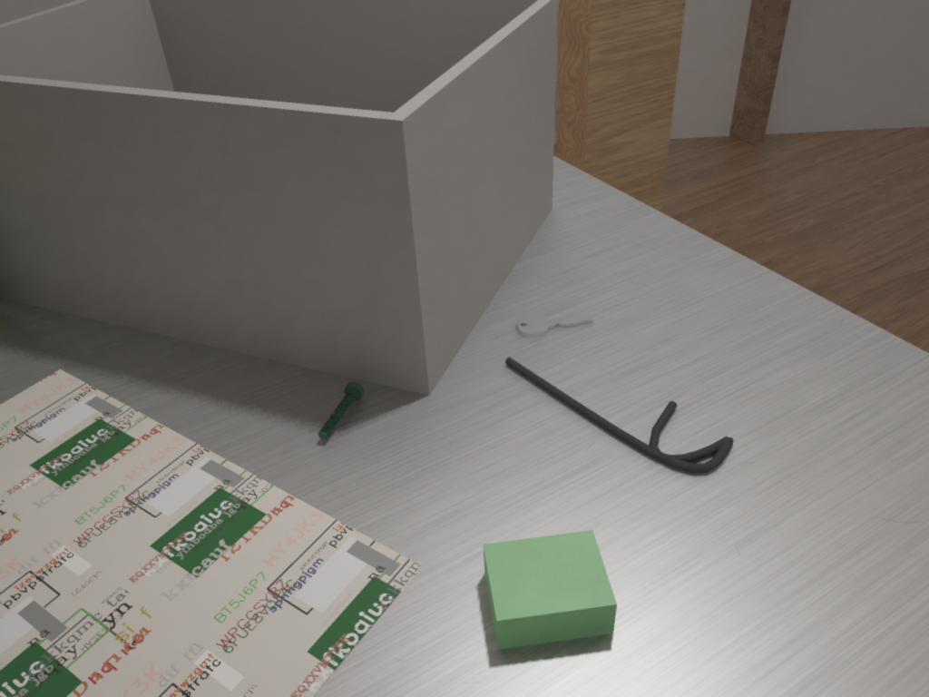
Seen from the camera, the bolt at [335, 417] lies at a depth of 43.4 centimetres.
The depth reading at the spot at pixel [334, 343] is 46.4 centimetres.
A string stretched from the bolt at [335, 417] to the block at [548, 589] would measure 17.0 centimetres.
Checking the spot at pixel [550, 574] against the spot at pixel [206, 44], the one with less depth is the spot at pixel [550, 574].
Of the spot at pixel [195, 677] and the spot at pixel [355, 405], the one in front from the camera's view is the spot at pixel [195, 677].
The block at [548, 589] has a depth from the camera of 32.0 centimetres.
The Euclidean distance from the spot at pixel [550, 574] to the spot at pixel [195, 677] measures 15.6 centimetres.
